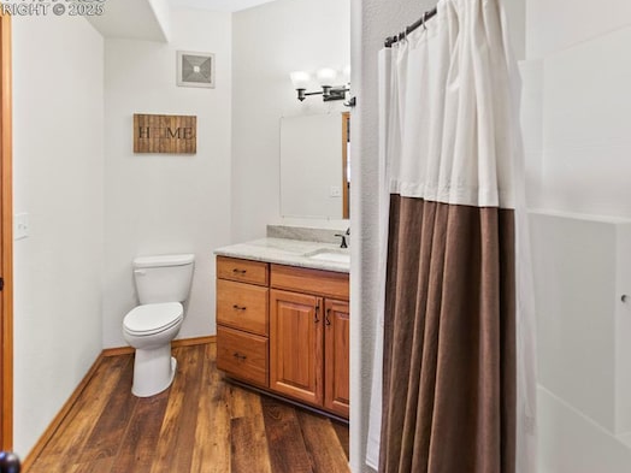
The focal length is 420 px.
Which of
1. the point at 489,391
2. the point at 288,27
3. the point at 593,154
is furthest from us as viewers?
the point at 288,27

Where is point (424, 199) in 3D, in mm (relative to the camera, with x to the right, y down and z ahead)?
(325, -111, 1225)

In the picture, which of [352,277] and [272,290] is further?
[272,290]

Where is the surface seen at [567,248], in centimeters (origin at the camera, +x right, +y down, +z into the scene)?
(99, 5, 159)

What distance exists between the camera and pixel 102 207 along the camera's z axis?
3.23 meters

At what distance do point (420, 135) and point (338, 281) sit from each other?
3.60 ft

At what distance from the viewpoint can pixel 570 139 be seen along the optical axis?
5.24ft

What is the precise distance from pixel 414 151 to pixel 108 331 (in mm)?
2910

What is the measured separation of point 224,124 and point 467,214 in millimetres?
2759

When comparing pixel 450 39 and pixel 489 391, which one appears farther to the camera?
pixel 450 39

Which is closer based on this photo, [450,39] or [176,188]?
[450,39]

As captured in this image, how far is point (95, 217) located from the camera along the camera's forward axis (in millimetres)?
3110

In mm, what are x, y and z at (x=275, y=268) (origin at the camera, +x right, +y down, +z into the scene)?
(-231, 189, 2477)

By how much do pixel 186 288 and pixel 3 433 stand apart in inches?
61.2

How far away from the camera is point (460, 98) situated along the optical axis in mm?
1020

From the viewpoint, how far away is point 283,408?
8.11 ft

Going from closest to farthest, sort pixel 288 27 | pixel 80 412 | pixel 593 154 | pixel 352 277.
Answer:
1. pixel 593 154
2. pixel 352 277
3. pixel 80 412
4. pixel 288 27

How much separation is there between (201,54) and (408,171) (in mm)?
2604

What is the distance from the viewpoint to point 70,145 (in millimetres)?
2549

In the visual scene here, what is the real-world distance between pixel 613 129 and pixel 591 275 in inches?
20.7

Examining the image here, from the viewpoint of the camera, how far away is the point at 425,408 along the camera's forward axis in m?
1.11

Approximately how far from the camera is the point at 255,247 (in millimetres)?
2873

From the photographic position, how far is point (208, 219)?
11.3 feet
